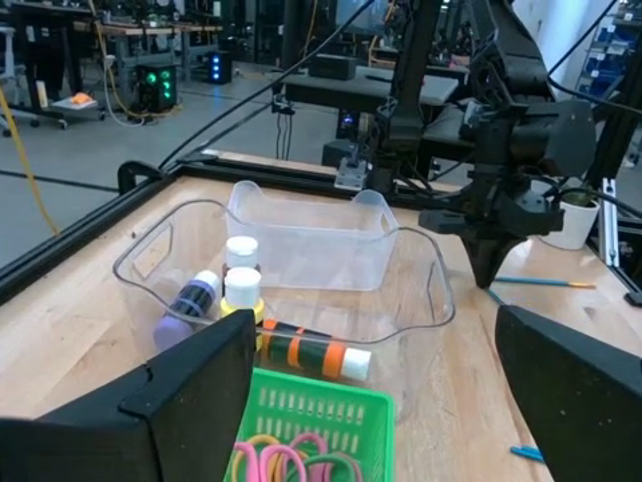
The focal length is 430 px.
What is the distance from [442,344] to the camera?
1.455 ft

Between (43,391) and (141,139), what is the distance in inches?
158.16

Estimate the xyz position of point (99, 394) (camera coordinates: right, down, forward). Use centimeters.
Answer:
(-3.3, 2.3, 6.5)

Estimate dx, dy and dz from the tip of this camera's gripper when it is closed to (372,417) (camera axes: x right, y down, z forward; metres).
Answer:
(0.022, 0.100, 0.185)

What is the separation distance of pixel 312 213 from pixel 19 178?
10.098ft

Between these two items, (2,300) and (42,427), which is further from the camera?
(2,300)

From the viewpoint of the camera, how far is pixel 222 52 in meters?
5.38

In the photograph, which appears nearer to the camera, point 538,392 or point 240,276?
point 538,392

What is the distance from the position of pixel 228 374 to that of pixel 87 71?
5518 millimetres

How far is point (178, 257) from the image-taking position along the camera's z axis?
447 mm

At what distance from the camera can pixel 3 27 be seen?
143.38 inches

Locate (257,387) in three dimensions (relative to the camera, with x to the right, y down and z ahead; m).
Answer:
(-0.045, 0.104, 0.306)

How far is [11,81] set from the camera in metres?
4.00

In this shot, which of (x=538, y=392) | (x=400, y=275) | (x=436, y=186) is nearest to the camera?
(x=538, y=392)

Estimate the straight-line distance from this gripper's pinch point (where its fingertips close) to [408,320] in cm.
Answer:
37.5

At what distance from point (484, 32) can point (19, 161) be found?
364.1cm

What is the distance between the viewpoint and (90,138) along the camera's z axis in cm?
384.3

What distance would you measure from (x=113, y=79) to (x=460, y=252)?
16.508 ft

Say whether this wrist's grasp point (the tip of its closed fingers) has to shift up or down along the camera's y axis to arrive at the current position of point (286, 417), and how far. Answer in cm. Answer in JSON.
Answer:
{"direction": "down", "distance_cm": 10.6}

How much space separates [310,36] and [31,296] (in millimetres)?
934

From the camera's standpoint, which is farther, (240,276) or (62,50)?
(62,50)

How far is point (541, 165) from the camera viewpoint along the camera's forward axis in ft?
1.39

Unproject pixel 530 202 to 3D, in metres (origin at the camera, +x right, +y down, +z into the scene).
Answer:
(0.224, -0.041, 0.457)

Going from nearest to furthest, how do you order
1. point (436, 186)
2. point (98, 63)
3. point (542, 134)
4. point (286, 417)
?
point (286, 417), point (542, 134), point (436, 186), point (98, 63)

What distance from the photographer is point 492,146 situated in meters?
0.47

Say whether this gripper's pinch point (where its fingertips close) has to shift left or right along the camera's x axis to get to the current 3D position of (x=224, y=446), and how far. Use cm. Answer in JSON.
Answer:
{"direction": "left", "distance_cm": 3.2}

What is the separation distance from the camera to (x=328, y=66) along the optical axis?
115.8 cm
